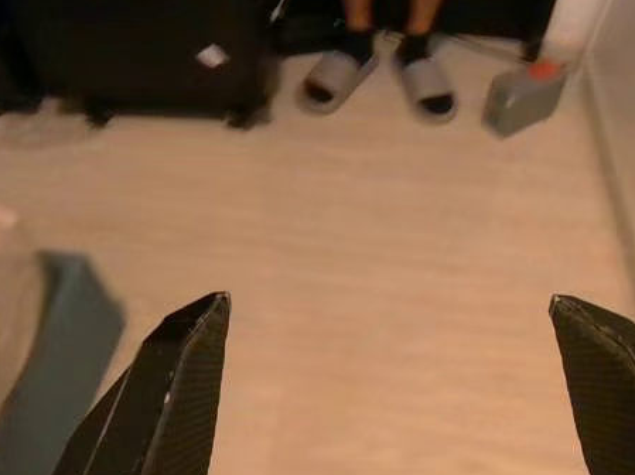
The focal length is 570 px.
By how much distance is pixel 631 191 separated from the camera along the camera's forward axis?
107.1cm

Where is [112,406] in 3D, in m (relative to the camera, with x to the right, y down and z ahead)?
(-0.028, 0.023, 0.080)

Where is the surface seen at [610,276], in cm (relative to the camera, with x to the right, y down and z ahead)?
(54.2, 7.2, 104.6)

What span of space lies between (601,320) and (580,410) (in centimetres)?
1.8

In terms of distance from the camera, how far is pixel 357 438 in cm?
88.3

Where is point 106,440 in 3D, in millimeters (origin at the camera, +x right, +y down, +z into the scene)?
(-27, 26, 75)

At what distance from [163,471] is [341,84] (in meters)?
1.347

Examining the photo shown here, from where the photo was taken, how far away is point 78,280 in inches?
34.52

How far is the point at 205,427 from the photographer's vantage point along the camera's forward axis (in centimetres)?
9.0

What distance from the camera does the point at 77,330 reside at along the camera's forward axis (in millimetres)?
884

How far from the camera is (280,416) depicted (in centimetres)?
91.1

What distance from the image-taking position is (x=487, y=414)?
0.892 meters

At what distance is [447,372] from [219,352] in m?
0.890

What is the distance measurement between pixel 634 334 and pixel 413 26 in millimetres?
1366

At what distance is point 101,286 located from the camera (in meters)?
0.941

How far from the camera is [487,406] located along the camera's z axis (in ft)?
2.952
